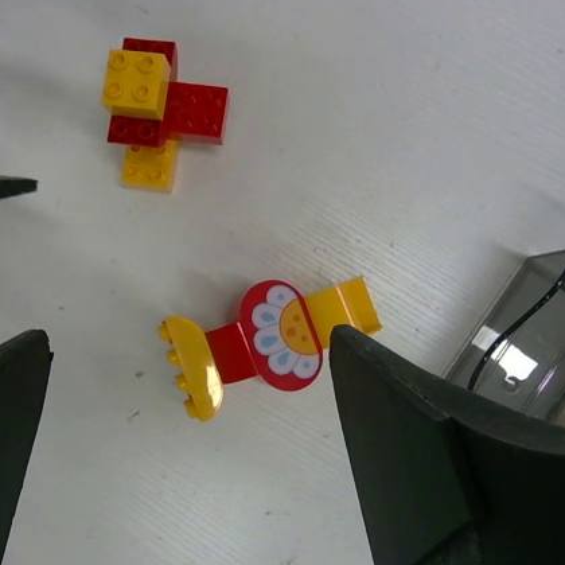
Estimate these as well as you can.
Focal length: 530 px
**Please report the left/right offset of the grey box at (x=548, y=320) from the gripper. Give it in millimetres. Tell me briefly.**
Just about 223mm right.

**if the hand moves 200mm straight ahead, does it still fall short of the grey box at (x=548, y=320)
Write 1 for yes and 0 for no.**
0

